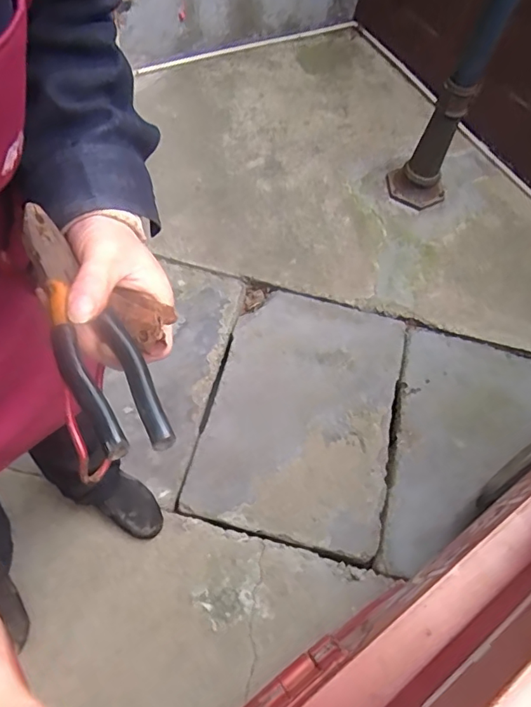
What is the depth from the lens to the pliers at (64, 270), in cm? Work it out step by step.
Edge pixels: (26, 204), (162, 450)
Real size across the line of sight ≈ 17.7 cm
Apparent size = √((162 − 26)² + (450 − 204)²) = 281 px
Focal length ≈ 510 px
Distance from the camera = focal length × real size ÷ apparent size = 510 × 17.7 ÷ 281 = 32.1 cm
